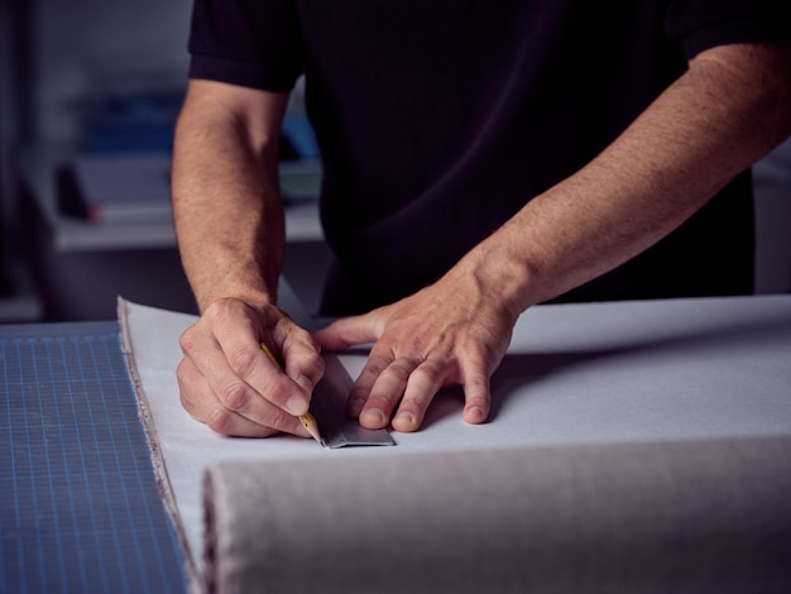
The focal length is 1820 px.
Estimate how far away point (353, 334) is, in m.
1.584
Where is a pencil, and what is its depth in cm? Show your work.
Pixel: (302, 417)
Edge pixels: (263, 343), (320, 442)
Apparent span = √((320 − 263)² + (442 − 343)²) = 114 px
Physical span ≈ 8.8 cm
Distance = focal length × physical span / apparent span = 1820 × 8.8 / 114 = 140.5 cm
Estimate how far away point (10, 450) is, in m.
1.390
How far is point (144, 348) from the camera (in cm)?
157.7
